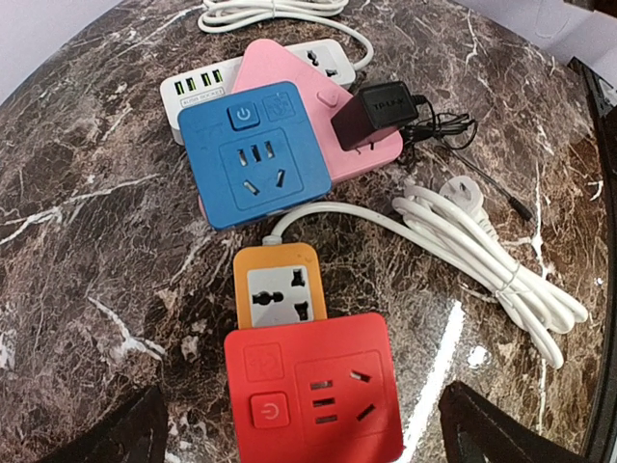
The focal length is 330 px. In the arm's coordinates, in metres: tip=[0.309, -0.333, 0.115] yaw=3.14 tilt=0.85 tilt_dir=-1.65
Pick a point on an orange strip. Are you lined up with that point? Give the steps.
Orange strip: pixel (281, 290)
Where the gripper would land, going straight down: (305, 405)
Offset right in the image ~ -0.007 m
Offset up in the image ~ 0.057 m
Image right, in the arm's axes = (cos(yaw), sin(yaw)) = (cos(3.14), sin(3.14)) = (-1.000, 0.002)
Image up, in the arm's axes = (-sin(yaw), cos(yaw)) = (-0.002, -1.000)
Move = offset right * image right + offset up * image up = -0.007 * (-1.000, 0.002) + 0.057 * (-0.002, -1.000) = (0.007, -0.057) m
Goal = tip + move = (0.309, -0.333) + (0.007, -0.057) = (0.316, -0.390) m
Distance to move = sqrt(0.007**2 + (-0.057)**2) = 0.057 m
Lined up (within 0.02 m)? 0.057 >= 0.02, so no
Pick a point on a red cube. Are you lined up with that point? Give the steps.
Red cube: pixel (313, 399)
Where the gripper would land, going straight down: (305, 405)
Offset right in the image ~ 0.003 m
Offset up in the image ~ 0.002 m
Image right, in the arm's axes = (cos(yaw), sin(yaw)) = (cos(3.14), sin(3.14)) = (-1.000, 0.002)
Image up, in the arm's axes = (-sin(yaw), cos(yaw)) = (-0.002, -1.000)
Move = offset right * image right + offset up * image up = 0.003 * (-1.000, 0.002) + 0.002 * (-0.002, -1.000) = (-0.003, -0.002) m
Goal = tip + move = (0.309, -0.333) + (-0.003, -0.002) = (0.306, -0.335) m
Distance to move = sqrt((-0.003)**2 + (-0.002)**2) = 0.004 m
Lined up (within 0.02 m)? 0.004 < 0.02, so yes
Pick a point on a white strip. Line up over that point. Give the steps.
White strip: pixel (203, 87)
Where the gripper would land, going straight down: (305, 405)
Offset right in the image ~ -0.070 m
Offset up in the image ~ 0.208 m
Image right, in the arm's axes = (cos(yaw), sin(yaw)) = (cos(3.14), sin(3.14)) = (-1.000, 0.002)
Image up, in the arm's axes = (-sin(yaw), cos(yaw)) = (-0.002, -1.000)
Move = offset right * image right + offset up * image up = -0.070 * (-1.000, 0.002) + 0.208 * (-0.002, -1.000) = (0.070, -0.208) m
Goal = tip + move = (0.309, -0.333) + (0.070, -0.208) = (0.379, -0.541) m
Distance to move = sqrt(0.070**2 + (-0.208)**2) = 0.219 m
Already lined up (within 0.02 m)? 0.219 >= 0.02, so no
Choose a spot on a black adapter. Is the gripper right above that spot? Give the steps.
Black adapter: pixel (375, 116)
Where the gripper would land, going straight down: (305, 405)
Offset right in the image ~ 0.042 m
Offset up in the image ~ 0.141 m
Image right, in the arm's axes = (cos(yaw), sin(yaw)) = (cos(3.14), sin(3.14)) = (-1.000, 0.002)
Image up, in the arm's axes = (-sin(yaw), cos(yaw)) = (-0.002, -1.000)
Move = offset right * image right + offset up * image up = 0.042 * (-1.000, 0.002) + 0.141 * (-0.002, -1.000) = (-0.042, -0.141) m
Goal = tip + move = (0.309, -0.333) + (-0.042, -0.141) = (0.267, -0.474) m
Distance to move = sqrt((-0.042)**2 + (-0.141)**2) = 0.147 m
Lined up (within 0.02 m)? 0.147 >= 0.02, so no
